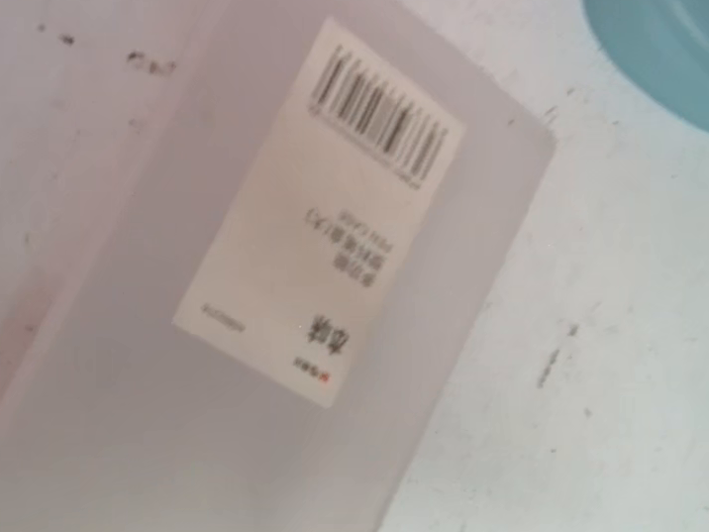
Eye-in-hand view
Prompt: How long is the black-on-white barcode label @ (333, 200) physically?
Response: 0.055 meters

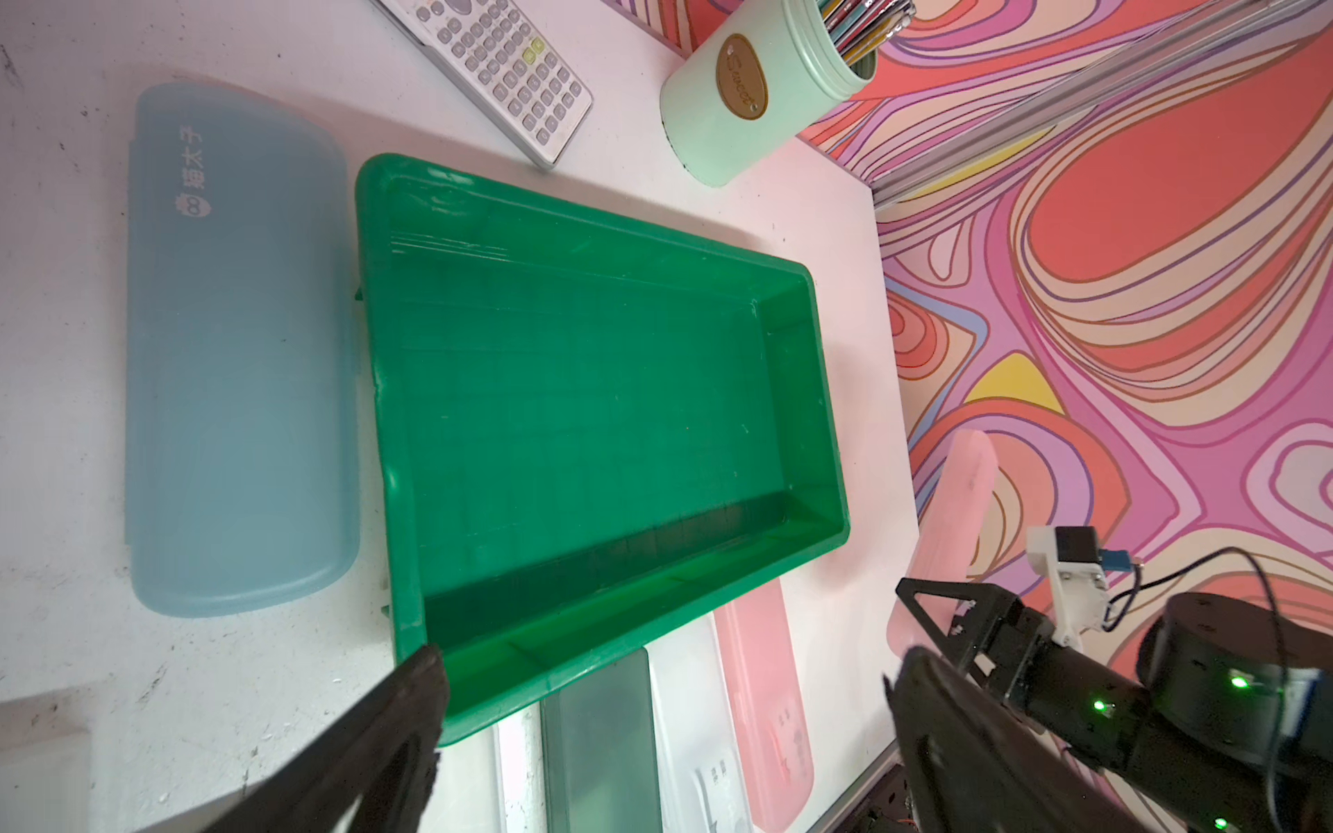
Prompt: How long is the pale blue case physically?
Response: 0.217 meters

